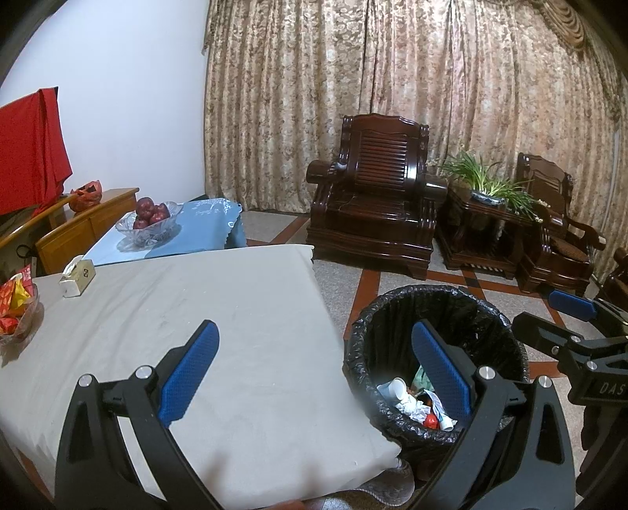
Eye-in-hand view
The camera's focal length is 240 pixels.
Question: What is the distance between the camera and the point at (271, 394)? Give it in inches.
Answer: Looks like 11.5 in.

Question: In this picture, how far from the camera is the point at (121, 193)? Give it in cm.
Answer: That's 113.3 cm.

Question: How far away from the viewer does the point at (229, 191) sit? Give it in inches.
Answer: Close to 95.7 in.

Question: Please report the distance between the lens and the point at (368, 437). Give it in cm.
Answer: Maybe 23.6 cm.

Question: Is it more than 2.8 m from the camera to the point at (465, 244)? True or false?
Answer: false

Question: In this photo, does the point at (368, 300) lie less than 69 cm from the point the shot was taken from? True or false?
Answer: false

